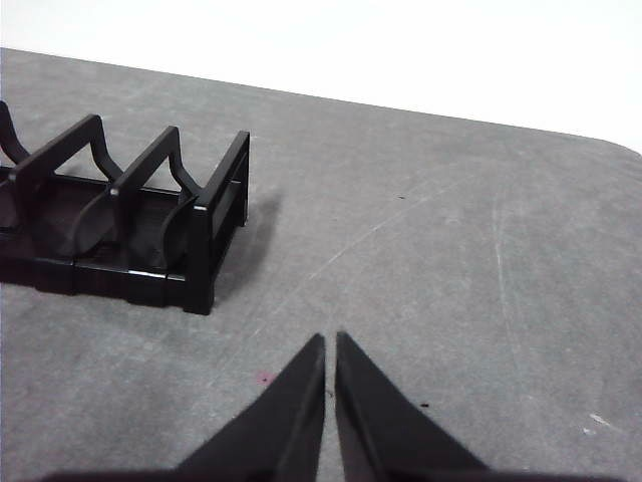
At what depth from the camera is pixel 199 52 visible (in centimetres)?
67.5

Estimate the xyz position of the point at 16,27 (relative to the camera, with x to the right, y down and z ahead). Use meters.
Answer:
(-0.467, -0.317, 0.672)

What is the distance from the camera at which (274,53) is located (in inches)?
26.34

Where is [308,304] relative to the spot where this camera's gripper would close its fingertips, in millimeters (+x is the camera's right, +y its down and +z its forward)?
(-15, 14, 182)

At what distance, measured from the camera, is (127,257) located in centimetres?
27.3

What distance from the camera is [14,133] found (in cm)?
34.2

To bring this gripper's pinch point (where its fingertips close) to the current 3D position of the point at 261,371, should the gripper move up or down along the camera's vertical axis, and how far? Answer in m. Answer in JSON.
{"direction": "down", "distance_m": 0.044}

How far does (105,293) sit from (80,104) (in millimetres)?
352

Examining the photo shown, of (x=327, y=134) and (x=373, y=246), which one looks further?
(x=327, y=134)

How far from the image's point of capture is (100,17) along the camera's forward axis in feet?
2.16

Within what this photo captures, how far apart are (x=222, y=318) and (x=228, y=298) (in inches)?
0.74

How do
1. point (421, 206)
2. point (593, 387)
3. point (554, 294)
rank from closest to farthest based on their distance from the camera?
point (593, 387) < point (554, 294) < point (421, 206)

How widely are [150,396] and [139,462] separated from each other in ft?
0.12

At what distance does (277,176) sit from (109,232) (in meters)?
0.18

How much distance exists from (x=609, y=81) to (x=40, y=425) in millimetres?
769

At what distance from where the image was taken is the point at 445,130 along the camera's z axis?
0.64 meters

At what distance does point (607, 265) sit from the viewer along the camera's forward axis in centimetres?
39.8

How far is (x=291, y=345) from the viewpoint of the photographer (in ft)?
0.90

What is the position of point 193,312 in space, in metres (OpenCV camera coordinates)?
(-0.085, 0.046, 0.284)

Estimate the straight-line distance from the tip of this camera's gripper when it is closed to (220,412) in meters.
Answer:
0.14

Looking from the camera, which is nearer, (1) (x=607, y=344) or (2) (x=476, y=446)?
(2) (x=476, y=446)

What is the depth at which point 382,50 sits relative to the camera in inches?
25.87

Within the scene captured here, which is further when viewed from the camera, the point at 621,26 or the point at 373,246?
the point at 621,26

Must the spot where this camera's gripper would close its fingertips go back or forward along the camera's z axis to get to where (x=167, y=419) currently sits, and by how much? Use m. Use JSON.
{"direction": "forward", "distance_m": 0.101}

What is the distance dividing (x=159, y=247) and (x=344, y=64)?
18.96 inches

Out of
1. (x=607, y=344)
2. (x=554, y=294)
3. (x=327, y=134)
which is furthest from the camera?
(x=327, y=134)

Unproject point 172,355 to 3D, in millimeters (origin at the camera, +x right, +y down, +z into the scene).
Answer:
(-88, 65, 255)
